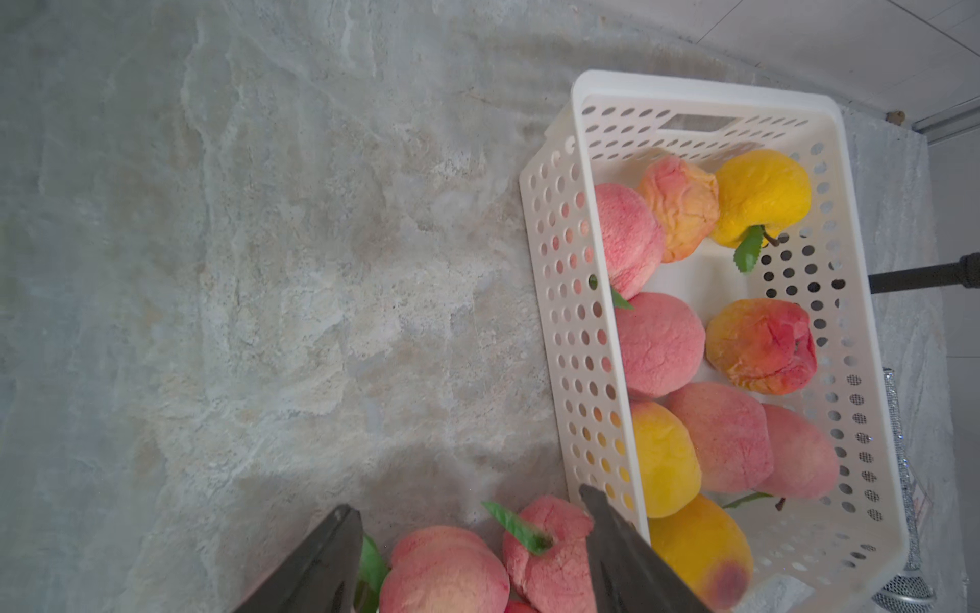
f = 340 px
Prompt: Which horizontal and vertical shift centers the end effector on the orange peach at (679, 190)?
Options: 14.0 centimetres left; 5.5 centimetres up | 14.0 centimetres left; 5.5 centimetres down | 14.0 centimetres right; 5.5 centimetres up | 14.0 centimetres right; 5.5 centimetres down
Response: 14.0 centimetres right; 5.5 centimetres up

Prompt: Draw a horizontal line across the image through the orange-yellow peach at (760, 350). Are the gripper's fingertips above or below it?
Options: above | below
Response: below

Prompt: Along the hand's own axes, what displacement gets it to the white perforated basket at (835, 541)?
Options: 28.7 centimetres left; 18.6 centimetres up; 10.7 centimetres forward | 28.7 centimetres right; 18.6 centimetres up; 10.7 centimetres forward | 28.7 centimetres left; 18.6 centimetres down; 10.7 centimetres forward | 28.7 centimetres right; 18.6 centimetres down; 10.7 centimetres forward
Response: 28.7 centimetres right; 18.6 centimetres down; 10.7 centimetres forward

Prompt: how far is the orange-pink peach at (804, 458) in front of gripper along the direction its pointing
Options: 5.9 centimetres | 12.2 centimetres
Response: 12.2 centimetres

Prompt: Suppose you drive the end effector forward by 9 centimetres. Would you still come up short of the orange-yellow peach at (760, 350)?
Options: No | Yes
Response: Yes

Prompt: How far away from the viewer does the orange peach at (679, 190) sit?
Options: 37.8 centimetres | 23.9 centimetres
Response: 23.9 centimetres

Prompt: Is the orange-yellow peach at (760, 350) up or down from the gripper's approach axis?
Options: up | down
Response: down

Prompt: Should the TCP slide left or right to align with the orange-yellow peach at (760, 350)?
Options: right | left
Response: right

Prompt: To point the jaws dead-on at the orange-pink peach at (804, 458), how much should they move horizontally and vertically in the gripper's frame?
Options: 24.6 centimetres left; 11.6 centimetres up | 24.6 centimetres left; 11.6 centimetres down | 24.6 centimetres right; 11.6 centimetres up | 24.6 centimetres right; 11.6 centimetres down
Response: 24.6 centimetres right; 11.6 centimetres down

